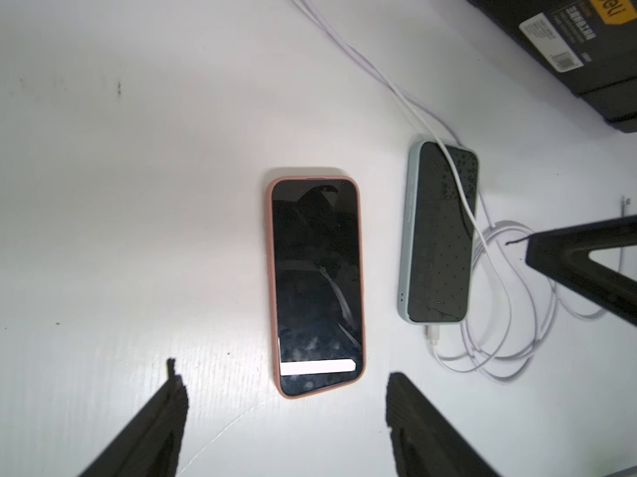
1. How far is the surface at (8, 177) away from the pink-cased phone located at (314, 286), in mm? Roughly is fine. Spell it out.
one hundred ninety-five millimetres
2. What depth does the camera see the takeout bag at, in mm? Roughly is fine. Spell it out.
not visible
